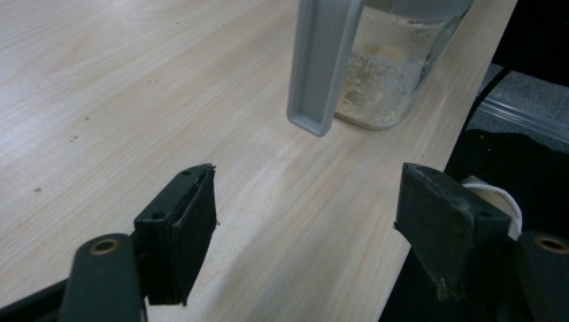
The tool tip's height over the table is 0.032 m.
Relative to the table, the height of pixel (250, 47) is 0.000 m.
